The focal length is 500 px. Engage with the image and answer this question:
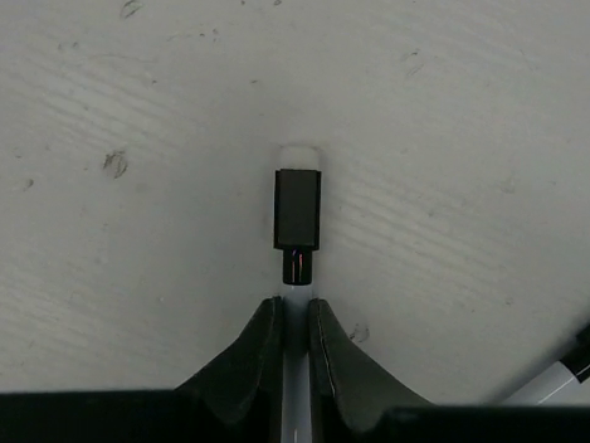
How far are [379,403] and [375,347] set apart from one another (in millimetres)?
85

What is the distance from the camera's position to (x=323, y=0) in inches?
5.76

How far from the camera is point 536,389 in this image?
0.151 meters

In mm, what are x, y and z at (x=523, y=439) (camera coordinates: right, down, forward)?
(15, 14, 32)

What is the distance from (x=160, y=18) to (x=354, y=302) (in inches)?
4.05

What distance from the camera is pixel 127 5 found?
0.144 meters

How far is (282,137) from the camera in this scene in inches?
5.86

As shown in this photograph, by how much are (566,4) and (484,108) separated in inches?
1.59

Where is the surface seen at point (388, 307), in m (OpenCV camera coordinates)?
(0.029, 0.027, 0.154)

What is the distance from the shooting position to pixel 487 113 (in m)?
0.151

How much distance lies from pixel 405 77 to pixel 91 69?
3.68 inches

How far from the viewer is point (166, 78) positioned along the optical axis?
146 mm

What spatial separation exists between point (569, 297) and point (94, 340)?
149 mm

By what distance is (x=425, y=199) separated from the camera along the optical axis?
152 mm

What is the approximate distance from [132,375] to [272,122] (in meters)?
0.089

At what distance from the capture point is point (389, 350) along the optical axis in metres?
0.155

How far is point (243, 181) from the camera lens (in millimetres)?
149

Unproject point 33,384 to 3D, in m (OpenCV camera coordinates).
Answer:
(-0.081, 0.050, 0.151)
